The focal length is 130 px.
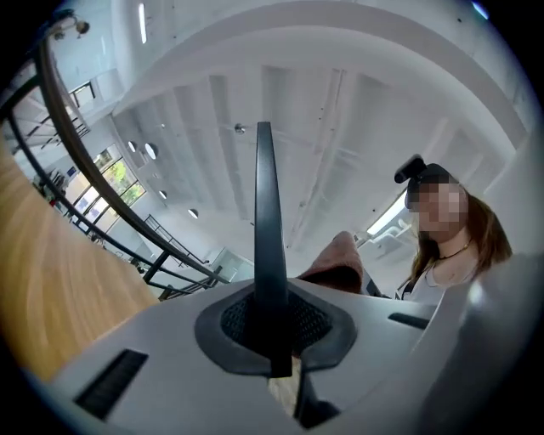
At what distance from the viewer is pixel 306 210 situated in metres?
3.466

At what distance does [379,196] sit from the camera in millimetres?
2142

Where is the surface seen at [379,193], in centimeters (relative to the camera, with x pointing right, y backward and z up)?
(217.8, -210.6, 41.0)

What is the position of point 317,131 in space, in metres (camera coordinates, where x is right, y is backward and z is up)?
(0.815, -1.942, 1.441)

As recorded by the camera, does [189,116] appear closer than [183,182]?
Yes

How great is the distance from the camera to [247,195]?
4494 millimetres

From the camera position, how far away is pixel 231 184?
14.113 feet

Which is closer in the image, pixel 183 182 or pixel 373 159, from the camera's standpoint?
pixel 373 159

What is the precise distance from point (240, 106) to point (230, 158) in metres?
1.545

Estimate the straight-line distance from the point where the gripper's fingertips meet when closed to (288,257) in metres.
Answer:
5.816

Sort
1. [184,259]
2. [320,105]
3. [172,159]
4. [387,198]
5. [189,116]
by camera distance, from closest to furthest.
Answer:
[184,259] → [320,105] → [387,198] → [189,116] → [172,159]

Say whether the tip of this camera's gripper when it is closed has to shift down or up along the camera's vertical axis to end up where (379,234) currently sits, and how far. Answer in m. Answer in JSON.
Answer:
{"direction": "down", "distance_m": 0.333}

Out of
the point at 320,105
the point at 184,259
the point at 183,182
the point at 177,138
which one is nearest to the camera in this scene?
the point at 184,259

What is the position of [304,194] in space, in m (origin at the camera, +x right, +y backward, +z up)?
(0.862, -3.172, 0.498)

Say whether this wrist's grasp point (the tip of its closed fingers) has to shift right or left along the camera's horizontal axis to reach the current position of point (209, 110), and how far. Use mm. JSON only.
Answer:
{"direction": "left", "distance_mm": 1583}

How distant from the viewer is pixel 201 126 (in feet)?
10.085

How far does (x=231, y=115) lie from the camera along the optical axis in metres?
2.548

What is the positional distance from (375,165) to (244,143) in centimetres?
290.1

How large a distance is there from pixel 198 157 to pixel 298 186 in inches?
143.85

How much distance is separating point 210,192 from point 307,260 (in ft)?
17.302

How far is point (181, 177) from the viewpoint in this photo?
203.16 inches

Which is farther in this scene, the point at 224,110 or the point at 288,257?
the point at 288,257

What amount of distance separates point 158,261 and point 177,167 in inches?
220.35

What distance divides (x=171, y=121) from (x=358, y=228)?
6.745 metres

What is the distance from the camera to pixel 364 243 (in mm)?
2330

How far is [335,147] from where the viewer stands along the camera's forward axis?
199.5 centimetres

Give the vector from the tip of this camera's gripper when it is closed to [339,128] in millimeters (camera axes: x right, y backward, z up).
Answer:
(1120, -1621, 1450)
